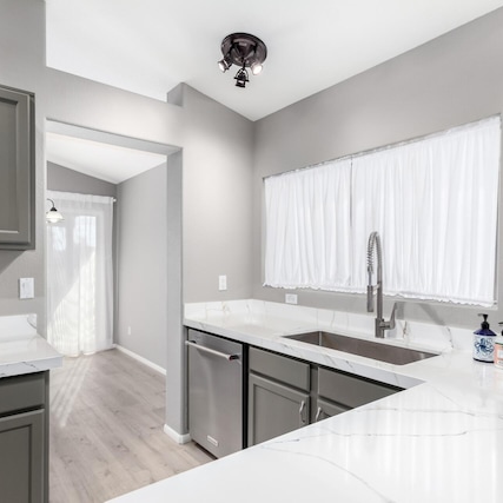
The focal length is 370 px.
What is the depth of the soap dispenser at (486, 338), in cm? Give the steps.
Endpoints: (487, 314), (481, 362)
True span ~ 20.9 cm
Span in pixels = sqrt((487 - 481)**2 + (362 - 314)**2) = 48 px
Depth = focal length * true span / span in pixels = 370 * 20.9 / 48 = 161.1 cm
